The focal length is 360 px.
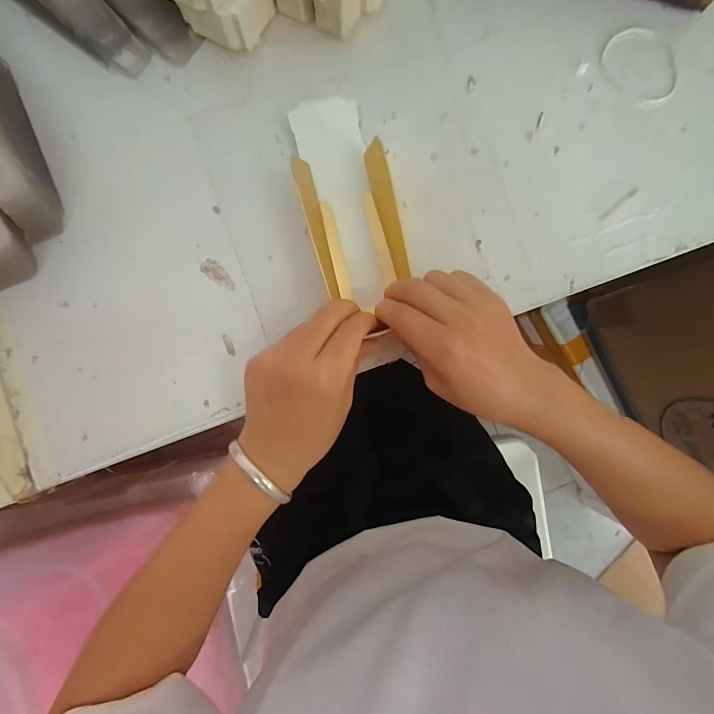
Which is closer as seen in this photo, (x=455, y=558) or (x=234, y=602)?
(x=455, y=558)

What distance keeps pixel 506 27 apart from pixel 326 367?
31.2 cm

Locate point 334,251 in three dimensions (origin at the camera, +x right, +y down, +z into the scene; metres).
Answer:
(-0.017, -0.079, 0.273)

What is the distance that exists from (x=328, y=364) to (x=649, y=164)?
305 millimetres

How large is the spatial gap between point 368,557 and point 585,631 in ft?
0.589

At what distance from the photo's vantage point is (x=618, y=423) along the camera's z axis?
9.95 inches

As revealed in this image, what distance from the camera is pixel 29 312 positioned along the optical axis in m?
0.269

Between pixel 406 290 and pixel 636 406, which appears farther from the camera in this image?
pixel 636 406

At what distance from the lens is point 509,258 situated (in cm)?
28.0

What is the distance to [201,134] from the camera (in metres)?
0.281

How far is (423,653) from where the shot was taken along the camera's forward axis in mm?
214

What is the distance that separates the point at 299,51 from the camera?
0.927 ft

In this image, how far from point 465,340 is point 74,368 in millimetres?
281

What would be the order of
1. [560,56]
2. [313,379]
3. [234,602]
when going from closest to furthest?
[313,379]
[560,56]
[234,602]

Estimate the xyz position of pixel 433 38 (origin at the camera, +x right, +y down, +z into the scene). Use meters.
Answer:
(0.060, -0.252, 0.286)

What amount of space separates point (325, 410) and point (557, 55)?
334mm

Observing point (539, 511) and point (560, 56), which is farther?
point (539, 511)

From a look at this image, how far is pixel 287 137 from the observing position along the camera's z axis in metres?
0.281

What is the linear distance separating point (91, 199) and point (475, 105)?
30.5 cm

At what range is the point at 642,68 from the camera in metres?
0.289

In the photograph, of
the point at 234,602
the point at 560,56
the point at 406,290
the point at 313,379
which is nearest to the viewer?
the point at 313,379

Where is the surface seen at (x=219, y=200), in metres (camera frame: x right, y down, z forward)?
(-0.105, -0.120, 0.278)

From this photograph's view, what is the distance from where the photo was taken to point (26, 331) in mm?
269
